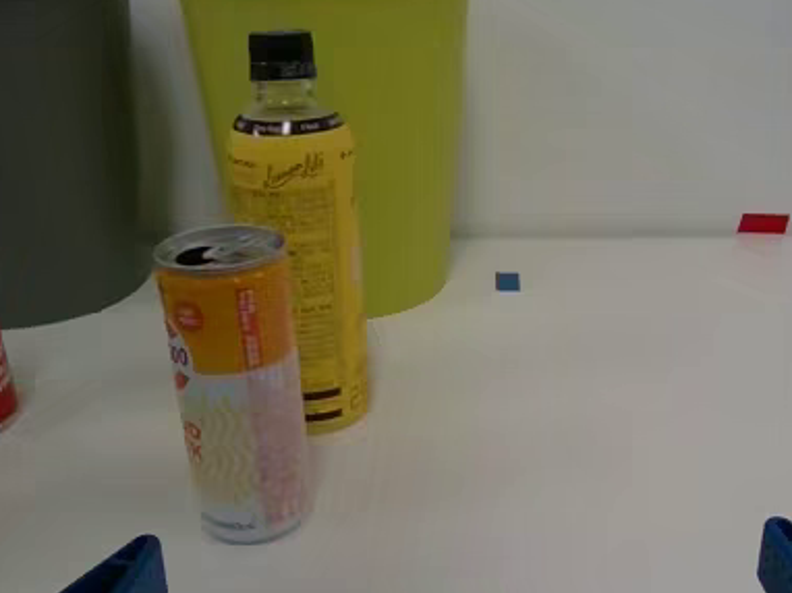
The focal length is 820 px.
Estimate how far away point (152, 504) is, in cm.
38.7
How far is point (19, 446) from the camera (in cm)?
43.0
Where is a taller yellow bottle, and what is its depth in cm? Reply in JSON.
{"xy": [285, 158], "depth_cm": 37.7}
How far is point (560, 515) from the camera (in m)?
0.38
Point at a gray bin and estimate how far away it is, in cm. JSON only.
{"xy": [52, 158], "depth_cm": 52.8}
